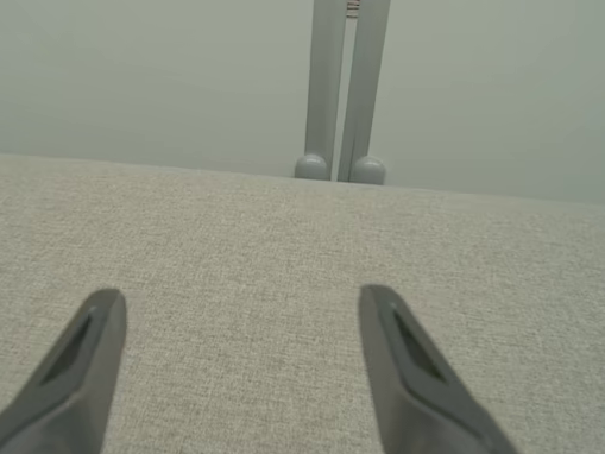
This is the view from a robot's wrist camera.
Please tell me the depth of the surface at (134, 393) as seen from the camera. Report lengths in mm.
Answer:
229 millimetres
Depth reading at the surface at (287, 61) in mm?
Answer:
685 millimetres
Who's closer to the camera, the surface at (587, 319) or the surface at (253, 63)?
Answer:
the surface at (587, 319)
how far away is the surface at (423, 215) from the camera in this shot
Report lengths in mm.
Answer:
384 millimetres
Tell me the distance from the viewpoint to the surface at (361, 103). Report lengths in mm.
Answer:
706 millimetres
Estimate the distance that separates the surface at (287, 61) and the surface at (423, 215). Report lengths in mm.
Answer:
363 millimetres
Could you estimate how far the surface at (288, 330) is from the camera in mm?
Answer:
269 millimetres
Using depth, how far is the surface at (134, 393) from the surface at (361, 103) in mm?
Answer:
538 millimetres
